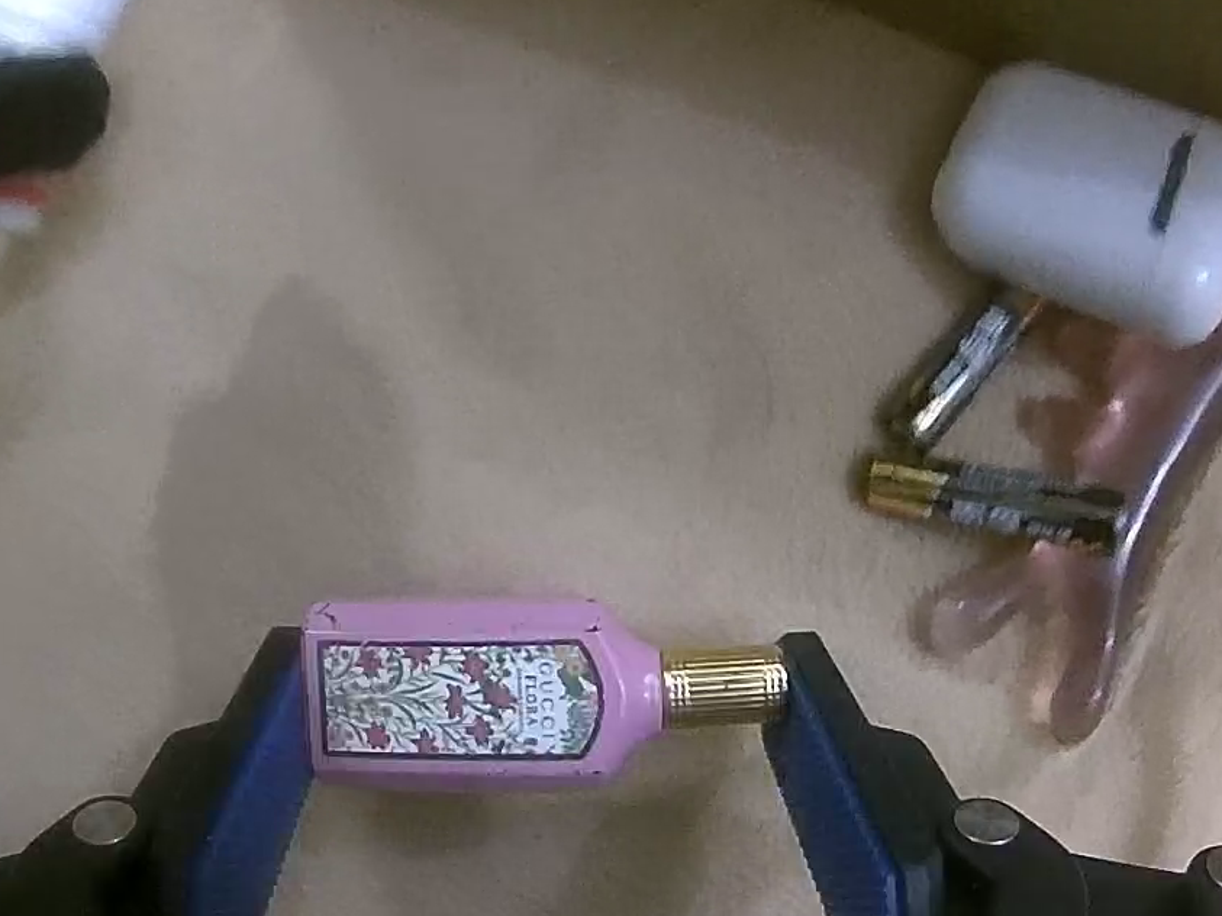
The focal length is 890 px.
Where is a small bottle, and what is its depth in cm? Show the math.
Location: (447, 697)
Endpoints: (544, 600), (545, 786)
Apparent size = sqrt((545 - 544)^2 + (786 - 600)^2) = 186 px
Physical size ≈ 2.3 cm
Depth = focal length * physical size / apparent size = 890 * 2.3 / 186 = 11.0 cm
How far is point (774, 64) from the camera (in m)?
0.15
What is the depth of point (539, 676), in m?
0.10
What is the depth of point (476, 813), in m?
0.14
